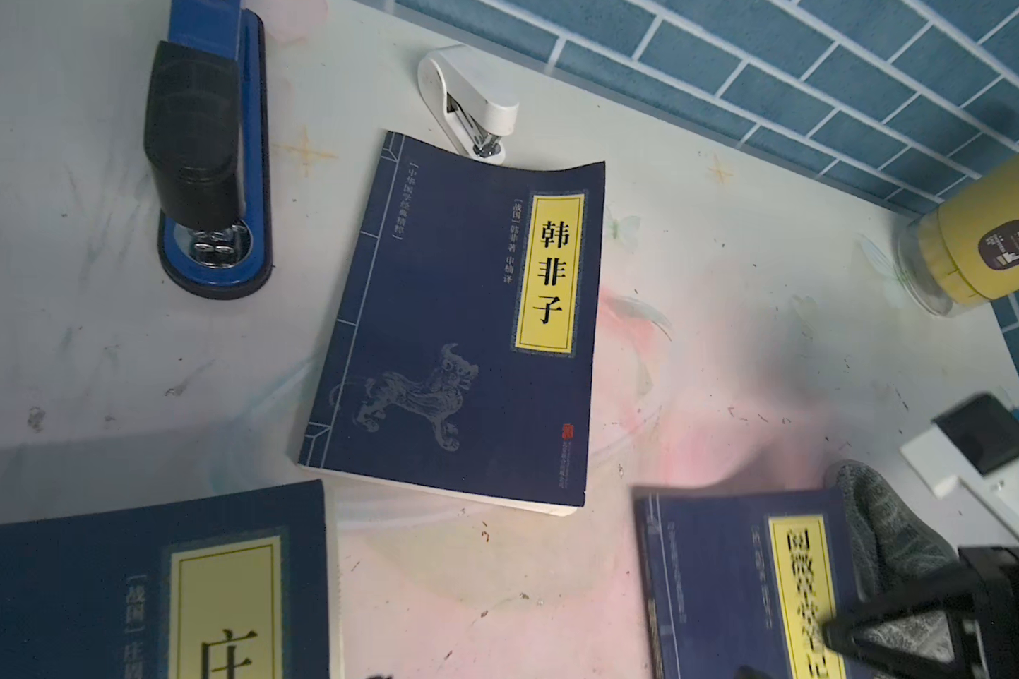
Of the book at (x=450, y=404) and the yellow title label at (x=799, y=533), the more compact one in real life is the yellow title label.
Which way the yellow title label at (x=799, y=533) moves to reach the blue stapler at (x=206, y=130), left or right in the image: left.
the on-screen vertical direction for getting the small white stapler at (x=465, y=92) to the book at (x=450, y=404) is down
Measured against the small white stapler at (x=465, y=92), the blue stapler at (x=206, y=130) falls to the left in the image.
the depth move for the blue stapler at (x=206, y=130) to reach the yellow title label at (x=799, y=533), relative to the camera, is farther
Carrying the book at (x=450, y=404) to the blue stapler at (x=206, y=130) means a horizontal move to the left in the frame.
